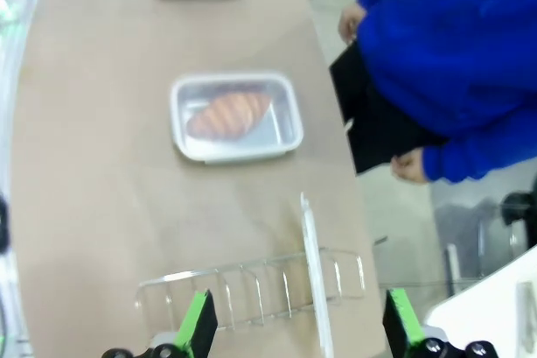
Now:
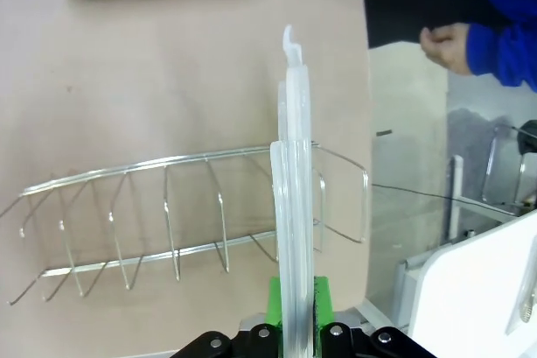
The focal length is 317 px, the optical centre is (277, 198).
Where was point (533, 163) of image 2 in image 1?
[519, 230]
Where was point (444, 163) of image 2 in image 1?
[439, 254]
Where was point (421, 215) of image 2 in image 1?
[427, 306]
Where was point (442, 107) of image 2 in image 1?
[428, 208]
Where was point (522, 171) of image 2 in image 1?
[513, 242]
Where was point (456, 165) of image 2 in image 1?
[450, 254]
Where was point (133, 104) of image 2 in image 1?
[218, 230]
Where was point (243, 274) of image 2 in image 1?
[293, 335]
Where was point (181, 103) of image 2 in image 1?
[247, 228]
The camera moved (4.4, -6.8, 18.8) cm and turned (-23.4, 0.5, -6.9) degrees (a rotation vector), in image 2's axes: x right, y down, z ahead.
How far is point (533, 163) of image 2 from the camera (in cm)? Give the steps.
In image 1: (519, 230)
Lens distortion: too large to triangulate
Depth by eye ≈ 173.6 cm
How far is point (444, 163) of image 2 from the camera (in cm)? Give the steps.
In image 1: (439, 254)
Lens distortion: too large to triangulate
Depth by eye ≈ 154.4 cm
